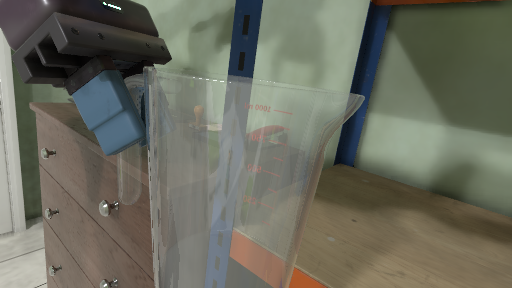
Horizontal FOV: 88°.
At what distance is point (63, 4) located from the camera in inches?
6.26

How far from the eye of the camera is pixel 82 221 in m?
0.721

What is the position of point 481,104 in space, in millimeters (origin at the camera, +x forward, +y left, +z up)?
(524, -444, 78)

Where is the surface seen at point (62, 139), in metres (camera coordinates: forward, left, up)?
(0.749, 0.544, 0.013)

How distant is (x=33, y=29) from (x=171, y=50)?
1036mm

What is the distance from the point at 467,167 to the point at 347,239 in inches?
14.93

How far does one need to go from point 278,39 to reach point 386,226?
0.600 metres

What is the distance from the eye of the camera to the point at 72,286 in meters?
0.847

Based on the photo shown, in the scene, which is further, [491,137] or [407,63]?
[407,63]

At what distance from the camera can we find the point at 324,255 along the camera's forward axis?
31.2 cm

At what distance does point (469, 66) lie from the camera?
52.9cm

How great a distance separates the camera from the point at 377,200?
493mm

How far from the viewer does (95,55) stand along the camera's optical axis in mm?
177

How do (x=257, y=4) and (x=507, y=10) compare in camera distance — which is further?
(x=507, y=10)

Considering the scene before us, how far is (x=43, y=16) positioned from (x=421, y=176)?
2.247 feet

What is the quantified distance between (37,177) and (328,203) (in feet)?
6.714

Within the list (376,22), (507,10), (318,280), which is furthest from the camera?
(376,22)

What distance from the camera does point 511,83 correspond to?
1.622 ft

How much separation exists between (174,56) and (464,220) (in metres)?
1.080

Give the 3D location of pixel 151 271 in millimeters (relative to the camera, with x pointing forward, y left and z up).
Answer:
(509, 200, -243)

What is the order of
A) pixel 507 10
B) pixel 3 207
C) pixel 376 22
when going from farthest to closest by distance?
pixel 3 207 > pixel 376 22 > pixel 507 10

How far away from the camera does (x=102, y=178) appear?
60.5 centimetres

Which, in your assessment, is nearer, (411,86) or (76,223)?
(411,86)
